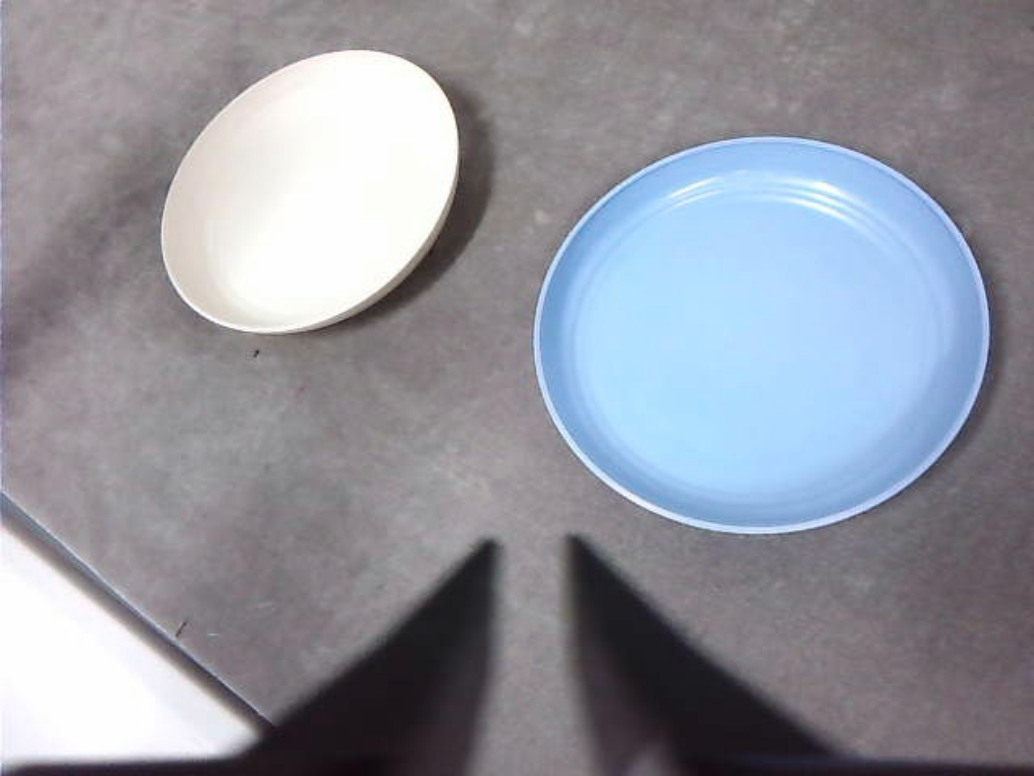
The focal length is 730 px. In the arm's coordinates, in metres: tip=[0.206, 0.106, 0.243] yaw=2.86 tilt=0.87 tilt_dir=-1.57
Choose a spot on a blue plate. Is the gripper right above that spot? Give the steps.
Blue plate: at (760, 332)
Where the gripper would land: (689, 671)
Offset right in the picture ≈ 0.049 m
Offset up in the picture ≈ 0.152 m
Picture right, in the arm's axes = (cos(yaw), sin(yaw)) = (cos(2.86), sin(2.86)) = (-0.961, 0.278)
Picture up, in the arm's axes = (-sin(yaw), cos(yaw)) = (-0.278, -0.961)
Move = offset right · picture right + offset up · picture up = 0.049 · (-0.961, 0.278) + 0.152 · (-0.278, -0.961) = (-0.089, -0.132) m
Goal = tip + move = (0.206, 0.106) + (-0.089, -0.132) = (0.117, -0.026) m
Distance to move = √((-0.089)² + (-0.132)²) = 0.159 m
Lined up (within 0.02 m)? 0.159 ≥ 0.02, so no
